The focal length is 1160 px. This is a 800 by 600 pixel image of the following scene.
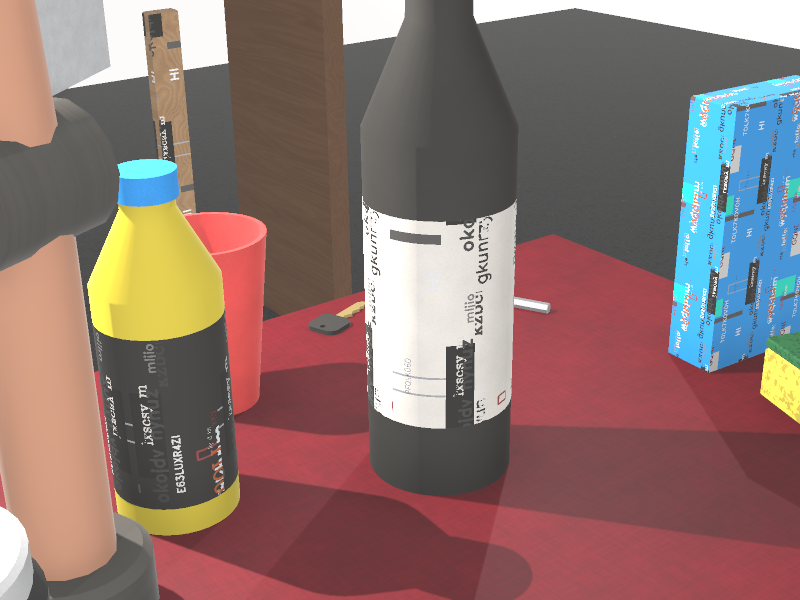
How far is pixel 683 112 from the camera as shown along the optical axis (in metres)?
4.58

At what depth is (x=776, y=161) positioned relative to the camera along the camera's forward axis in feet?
2.24

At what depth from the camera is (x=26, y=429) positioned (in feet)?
1.48

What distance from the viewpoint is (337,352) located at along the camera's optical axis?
29.58 inches

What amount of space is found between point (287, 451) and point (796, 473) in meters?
0.27

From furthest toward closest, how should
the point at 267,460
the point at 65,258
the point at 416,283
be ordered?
the point at 267,460, the point at 416,283, the point at 65,258

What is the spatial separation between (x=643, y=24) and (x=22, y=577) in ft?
20.66

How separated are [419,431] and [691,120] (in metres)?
0.25

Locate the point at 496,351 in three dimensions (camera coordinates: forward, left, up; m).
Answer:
(0.577, -0.048, -0.026)

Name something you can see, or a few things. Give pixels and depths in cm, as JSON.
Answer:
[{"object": "key", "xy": [334, 321], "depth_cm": 78.8}, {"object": "bottle", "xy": [163, 360], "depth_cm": 53.1}]

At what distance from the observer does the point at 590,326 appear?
0.78 meters

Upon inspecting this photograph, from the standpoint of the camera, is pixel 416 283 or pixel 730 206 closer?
pixel 416 283

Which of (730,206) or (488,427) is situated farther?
(730,206)

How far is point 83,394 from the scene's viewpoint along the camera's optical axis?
0.46 metres

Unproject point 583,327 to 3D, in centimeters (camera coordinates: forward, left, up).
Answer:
(78.1, -12.4, -1.9)

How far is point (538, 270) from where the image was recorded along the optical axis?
0.87 meters

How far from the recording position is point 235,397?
2.207 ft

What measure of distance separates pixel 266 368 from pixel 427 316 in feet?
0.67
